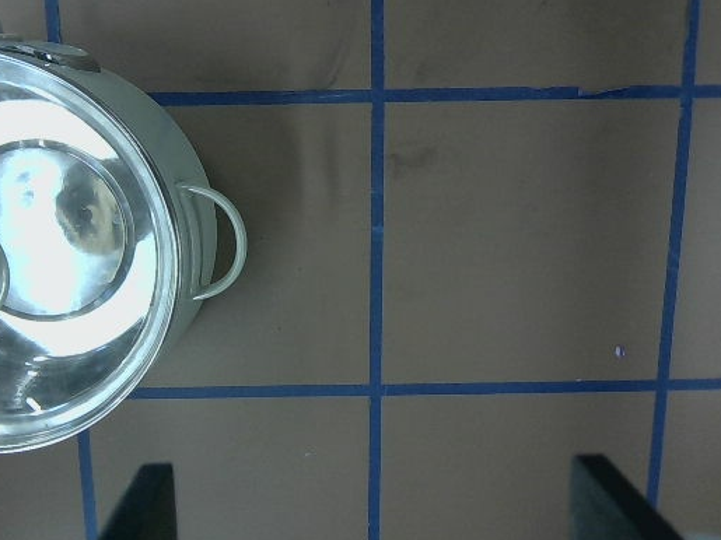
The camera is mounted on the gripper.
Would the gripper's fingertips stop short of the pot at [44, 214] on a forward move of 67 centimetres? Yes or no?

No

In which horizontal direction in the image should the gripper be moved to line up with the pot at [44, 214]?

Left

